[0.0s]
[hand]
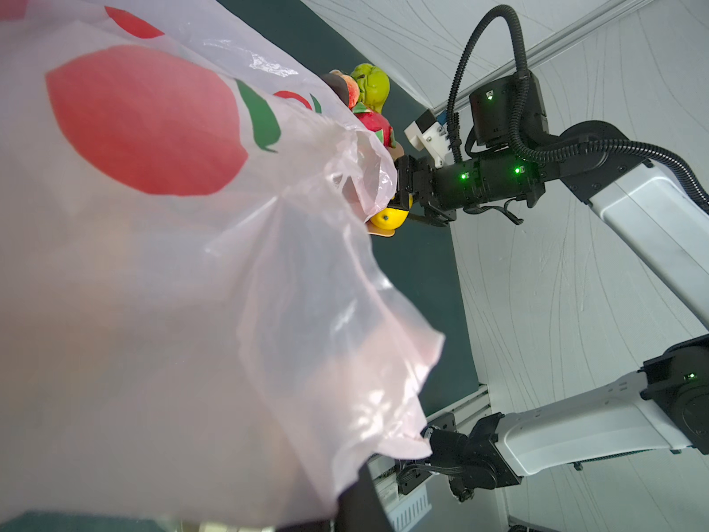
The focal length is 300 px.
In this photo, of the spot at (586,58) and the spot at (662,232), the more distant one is the spot at (586,58).
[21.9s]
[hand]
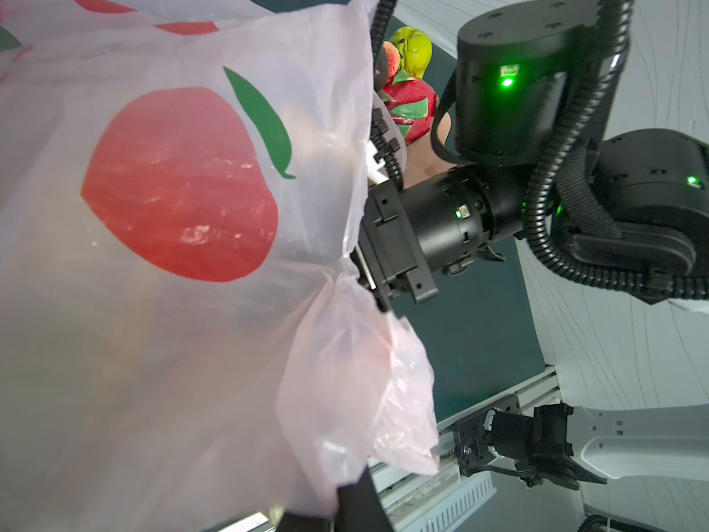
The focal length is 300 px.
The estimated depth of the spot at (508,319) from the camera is 25.5 inches.
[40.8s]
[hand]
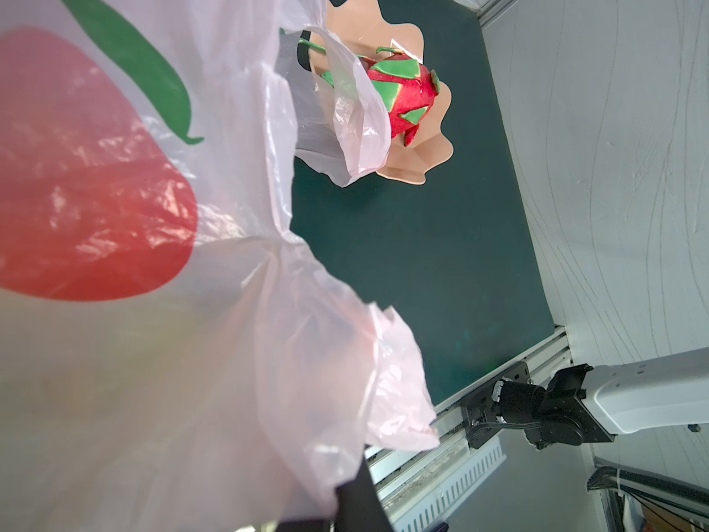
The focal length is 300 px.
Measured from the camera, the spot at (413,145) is 17.7 inches away.
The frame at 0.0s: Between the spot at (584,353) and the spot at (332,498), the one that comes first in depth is the spot at (332,498).
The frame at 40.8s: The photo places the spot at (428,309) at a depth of 17.9 inches.
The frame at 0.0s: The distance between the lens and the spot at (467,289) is 31.8 inches.
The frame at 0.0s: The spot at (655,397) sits 13.1 inches from the camera.
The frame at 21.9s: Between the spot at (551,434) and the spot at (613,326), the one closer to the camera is the spot at (551,434).
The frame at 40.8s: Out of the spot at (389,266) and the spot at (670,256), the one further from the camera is the spot at (670,256).
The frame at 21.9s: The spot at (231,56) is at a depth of 3.8 inches.
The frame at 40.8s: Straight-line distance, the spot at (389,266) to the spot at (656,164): 20.7 inches.
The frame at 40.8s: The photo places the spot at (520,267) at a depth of 25.2 inches.
